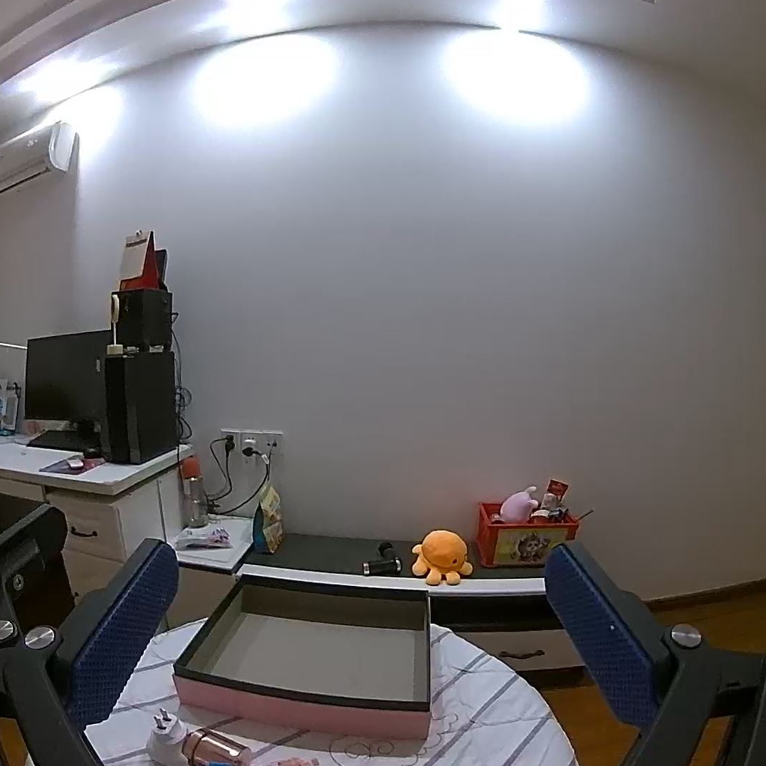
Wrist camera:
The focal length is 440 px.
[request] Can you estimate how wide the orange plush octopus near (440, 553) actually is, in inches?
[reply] 6.2 inches.
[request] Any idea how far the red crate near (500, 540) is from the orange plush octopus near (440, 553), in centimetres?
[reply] 21.7 centimetres.
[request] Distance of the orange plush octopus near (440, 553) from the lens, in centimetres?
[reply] 127.5 centimetres.
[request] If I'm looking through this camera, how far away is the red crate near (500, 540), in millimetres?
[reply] 1330 millimetres.
